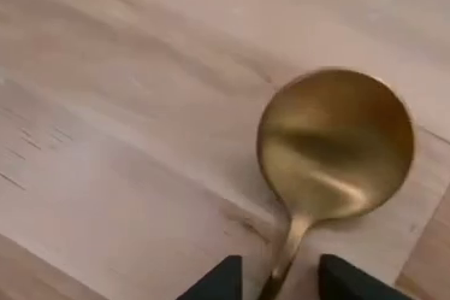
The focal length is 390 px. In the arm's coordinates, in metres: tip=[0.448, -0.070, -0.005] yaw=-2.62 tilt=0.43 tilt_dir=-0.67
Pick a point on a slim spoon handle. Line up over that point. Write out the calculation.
Slim spoon handle: pixel (300, 223)
Going straight down, the gripper lands at: (288, 269)
Error right in the picture ≈ 0.003 m
Error up in the picture ≈ 0.013 m
Picture right, in the arm's axes = (cos(yaw), sin(yaw)) = (cos(-2.62), sin(-2.62)) = (-0.867, -0.498)
Picture up, in the arm's axes = (-sin(yaw), cos(yaw)) = (0.498, -0.867)
Move = error right × picture right + error up × picture up = 0.003 × (-0.867, -0.498) + 0.013 × (0.498, -0.867) = (0.004, -0.013) m
Goal = tip + move = (0.448, -0.070) + (0.004, -0.013) = (0.452, -0.083) m
Length of the move = √(0.004² + (-0.013)²) = 0.014 m
Lined up to begin with (within 0.02 m)? 0.014 < 0.02, so yes
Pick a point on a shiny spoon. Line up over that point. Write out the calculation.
Shiny spoon: pixel (335, 139)
Going straight down, the gripper lands at: (288, 269)
Error right in the picture ≈ 0.012 m
Error up in the picture ≈ 0.036 m
Picture right, in the arm's axes = (cos(yaw), sin(yaw)) = (cos(-2.62), sin(-2.62)) = (-0.867, -0.498)
Picture up, in the arm's axes = (-sin(yaw), cos(yaw)) = (0.498, -0.867)
Move = error right × picture right + error up × picture up = 0.012 × (-0.867, -0.498) + 0.036 × (0.498, -0.867) = (0.008, -0.037) m
Goal = tip + move = (0.448, -0.070) + (0.008, -0.037) = (0.456, -0.107) m
Length of the move = √(0.008² + (-0.037)²) = 0.038 m
Lined up to begin with (within 0.02 m)? 0.038 ≥ 0.02, so no
